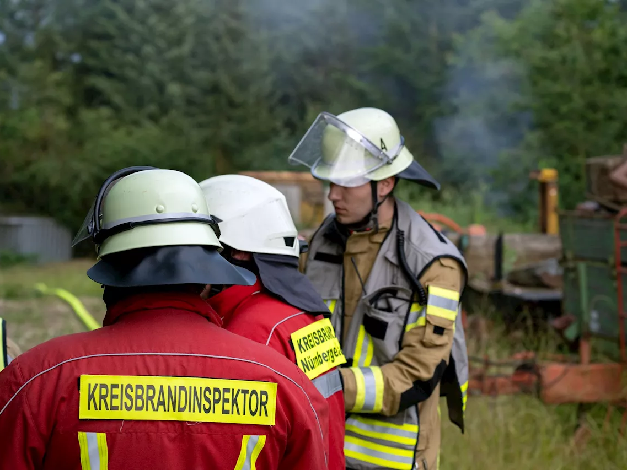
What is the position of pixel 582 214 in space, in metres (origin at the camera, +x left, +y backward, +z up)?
(-2.09, -5.54, 0.16)

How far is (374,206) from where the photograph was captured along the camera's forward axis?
2.90 metres

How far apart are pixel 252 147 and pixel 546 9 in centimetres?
1235

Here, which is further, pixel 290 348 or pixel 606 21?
pixel 606 21

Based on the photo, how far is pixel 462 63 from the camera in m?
21.6

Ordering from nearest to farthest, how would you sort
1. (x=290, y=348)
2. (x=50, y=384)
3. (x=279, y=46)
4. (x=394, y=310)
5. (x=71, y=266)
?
(x=50, y=384), (x=290, y=348), (x=394, y=310), (x=71, y=266), (x=279, y=46)

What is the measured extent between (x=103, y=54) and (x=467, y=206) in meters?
15.6

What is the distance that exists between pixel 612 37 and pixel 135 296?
13779 mm

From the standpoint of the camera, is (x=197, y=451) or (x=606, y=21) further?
(x=606, y=21)

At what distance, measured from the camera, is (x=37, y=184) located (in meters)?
20.9

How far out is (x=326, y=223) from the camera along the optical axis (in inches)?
121

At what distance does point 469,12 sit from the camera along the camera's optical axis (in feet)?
86.6

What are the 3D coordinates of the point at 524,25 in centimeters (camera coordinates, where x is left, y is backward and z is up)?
(-497, -1682, 493)

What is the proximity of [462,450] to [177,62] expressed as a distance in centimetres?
2233

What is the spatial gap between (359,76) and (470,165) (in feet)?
30.4

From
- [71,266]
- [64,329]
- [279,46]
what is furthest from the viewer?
[279,46]

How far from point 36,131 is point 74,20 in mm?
5946

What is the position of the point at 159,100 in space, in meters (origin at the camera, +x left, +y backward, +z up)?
(5.21, -24.39, 4.56)

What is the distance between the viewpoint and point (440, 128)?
24.7 metres

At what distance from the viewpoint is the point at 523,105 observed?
53.1 feet

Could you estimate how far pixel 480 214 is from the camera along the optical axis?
522 inches

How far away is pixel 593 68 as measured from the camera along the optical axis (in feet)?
45.1

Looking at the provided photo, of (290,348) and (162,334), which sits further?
(290,348)
